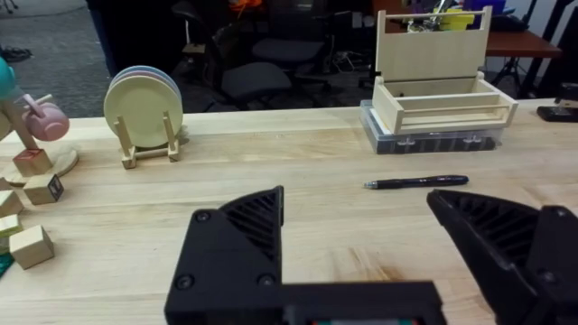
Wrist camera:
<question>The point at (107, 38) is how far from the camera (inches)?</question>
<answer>approximately 78 in</answer>
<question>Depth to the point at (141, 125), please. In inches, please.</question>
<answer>approximately 20 in</answer>
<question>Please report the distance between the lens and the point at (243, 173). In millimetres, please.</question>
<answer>approximately 467 mm</answer>
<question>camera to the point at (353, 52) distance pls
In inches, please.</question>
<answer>approximately 108 in</answer>
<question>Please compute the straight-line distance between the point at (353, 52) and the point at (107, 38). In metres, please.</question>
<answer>approximately 1.81 m</answer>
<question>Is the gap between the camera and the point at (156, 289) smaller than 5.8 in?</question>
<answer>nope</answer>
